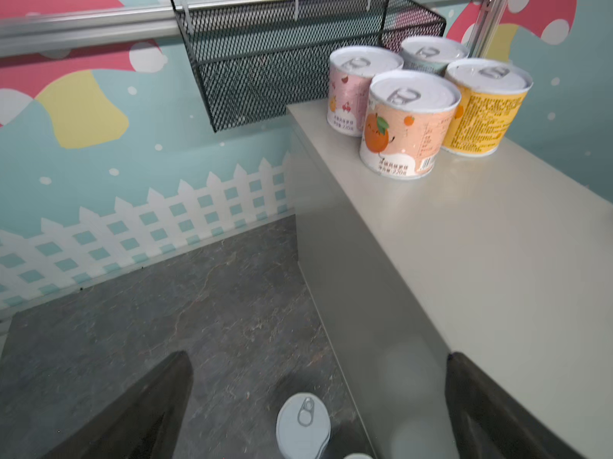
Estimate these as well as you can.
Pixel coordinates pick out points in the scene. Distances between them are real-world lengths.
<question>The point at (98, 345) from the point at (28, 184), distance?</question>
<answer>11.3 in</answer>
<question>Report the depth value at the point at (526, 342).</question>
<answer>5.7 in</answer>
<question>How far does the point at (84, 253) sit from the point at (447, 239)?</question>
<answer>27.1 in</answer>
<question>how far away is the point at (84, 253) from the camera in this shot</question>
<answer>22.3 in</answer>
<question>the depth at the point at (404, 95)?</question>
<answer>8.2 in</answer>
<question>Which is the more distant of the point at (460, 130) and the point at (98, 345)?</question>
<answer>the point at (98, 345)</answer>
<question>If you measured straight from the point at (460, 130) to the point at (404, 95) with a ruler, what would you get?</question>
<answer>3.2 in</answer>
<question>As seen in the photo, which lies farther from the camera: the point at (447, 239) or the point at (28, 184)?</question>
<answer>the point at (28, 184)</answer>
